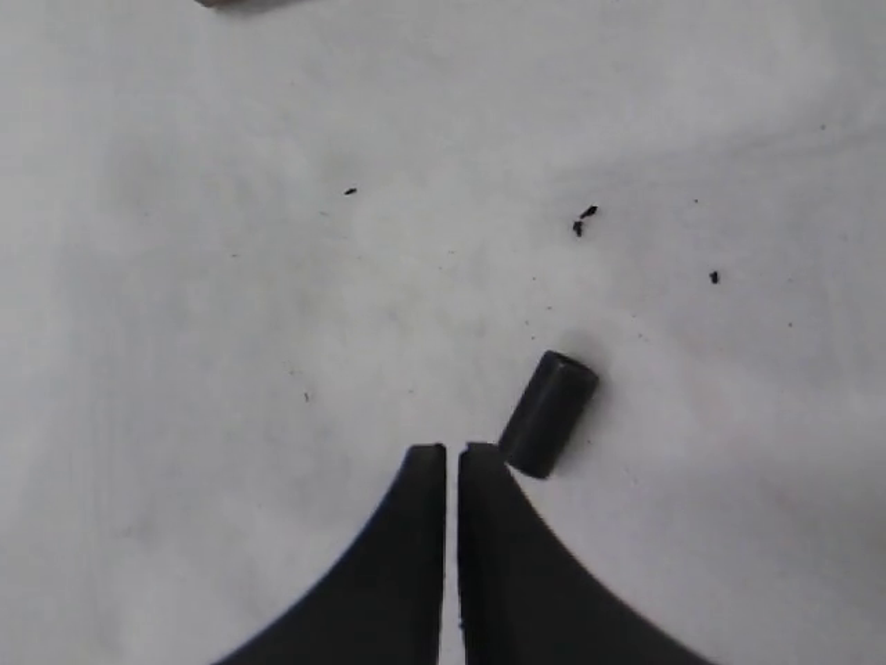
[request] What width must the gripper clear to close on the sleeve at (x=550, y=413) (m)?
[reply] My estimate is 0.018 m.
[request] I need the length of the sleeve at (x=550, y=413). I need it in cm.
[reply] My estimate is 3.5 cm.
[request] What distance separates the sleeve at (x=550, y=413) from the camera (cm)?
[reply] 19.5 cm or so.
